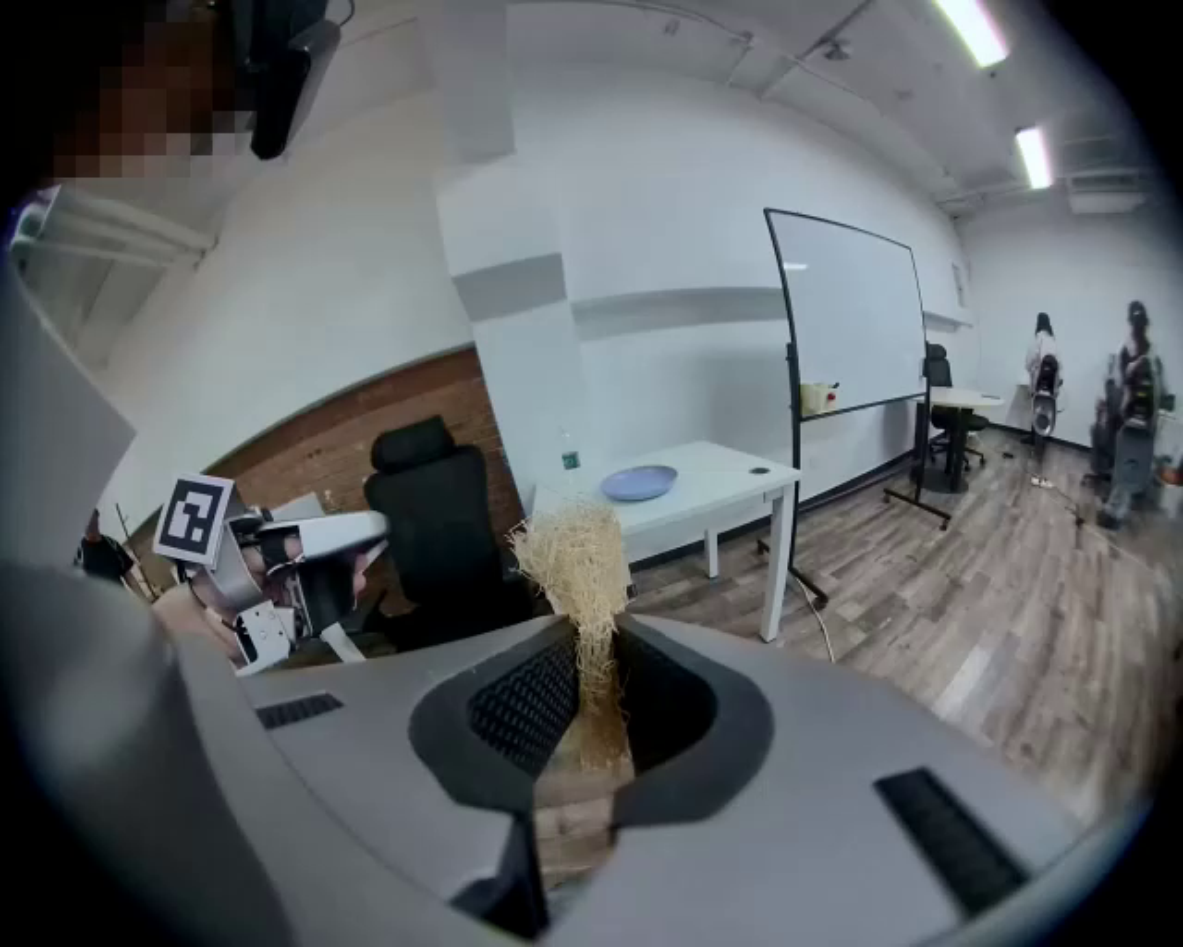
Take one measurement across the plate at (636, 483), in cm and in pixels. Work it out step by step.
True size ≈ 23.9 cm
Edges: (599, 488), (674, 480)
Size in the image = √((674 − 599)² + (488 − 480)²) = 75 px
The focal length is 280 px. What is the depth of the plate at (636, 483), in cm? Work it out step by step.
Depth = focal length × true size ÷ size in the image = 280 × 23.9 ÷ 75 = 89.2 cm
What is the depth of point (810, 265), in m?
0.852
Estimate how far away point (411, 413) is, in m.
1.189
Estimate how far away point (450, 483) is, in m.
1.005
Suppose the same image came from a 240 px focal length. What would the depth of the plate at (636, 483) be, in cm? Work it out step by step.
Depth = focal length × true size ÷ size in the image = 240 × 23.9 ÷ 75 = 76.5 cm
